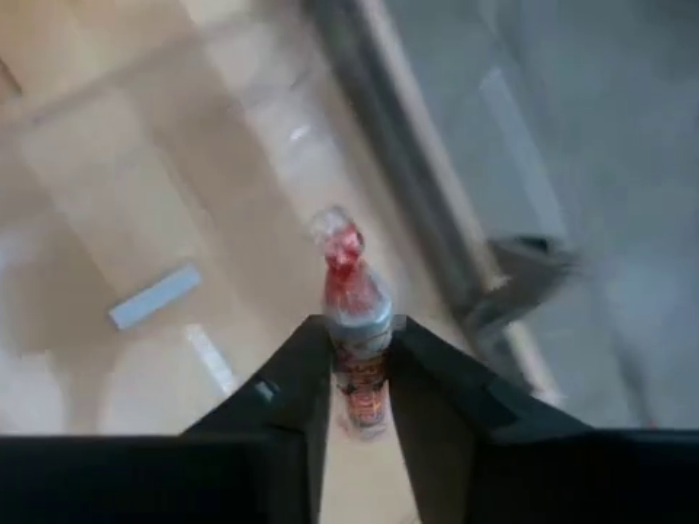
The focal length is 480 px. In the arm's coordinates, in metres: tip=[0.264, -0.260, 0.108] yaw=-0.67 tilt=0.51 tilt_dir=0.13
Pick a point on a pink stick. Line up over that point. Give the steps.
Pink stick: pixel (354, 328)
Spot straight below the gripper: (251, 300)
Gap right in the picture ≈ -0.012 m (as if seen from straight overhead; perspective puts the point's pixel right of the landing spot)
Gap up in the picture ≈ 0.005 m (as if seen from straight overhead; perspective puts the point's pixel below the landing spot)
Picture right, in the arm's axes = (cos(yaw), sin(yaw)) = (cos(-0.67), sin(-0.67)) = (0.784, -0.621)
Picture up, in the arm's axes = (-sin(yaw), cos(yaw)) = (0.621, 0.784)
Move = gap right * picture right + gap up * picture up = -0.012 * (0.784, -0.621) + 0.005 * (0.621, 0.784) = (-0.006, 0.011) m
Goal = tip + move = (0.264, -0.260) + (-0.006, 0.011) = (0.258, -0.249) m
Length of the move = sqrt((-0.006)^2 + 0.011^2) = 0.013 m
Lined up before moving (within 0.02 m)? 0.013 < 0.02, so yes
